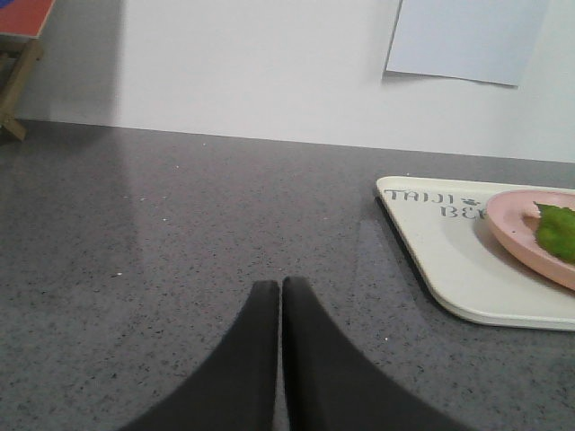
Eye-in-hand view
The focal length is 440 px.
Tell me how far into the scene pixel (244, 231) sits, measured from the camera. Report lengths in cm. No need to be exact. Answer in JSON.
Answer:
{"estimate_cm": 40}
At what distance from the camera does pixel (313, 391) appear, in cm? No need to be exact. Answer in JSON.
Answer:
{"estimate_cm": 7}
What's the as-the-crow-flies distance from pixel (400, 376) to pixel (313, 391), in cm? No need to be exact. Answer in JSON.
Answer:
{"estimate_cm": 21}
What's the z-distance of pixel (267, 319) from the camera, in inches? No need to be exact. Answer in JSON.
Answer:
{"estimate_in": 4}
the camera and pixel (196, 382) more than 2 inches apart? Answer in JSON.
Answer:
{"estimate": true}
